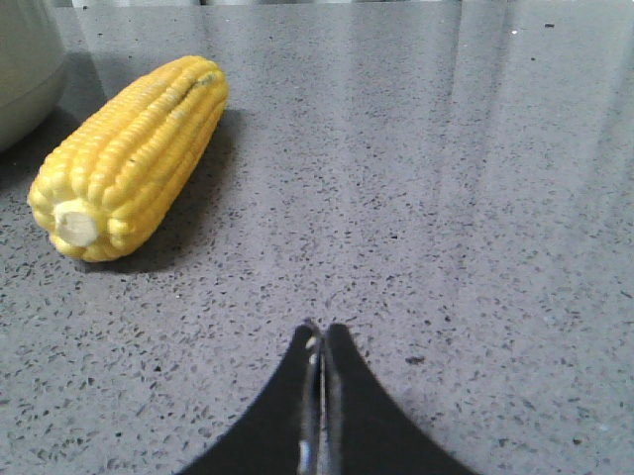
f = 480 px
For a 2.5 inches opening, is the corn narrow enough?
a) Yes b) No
a
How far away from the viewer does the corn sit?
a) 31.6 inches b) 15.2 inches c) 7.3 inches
c
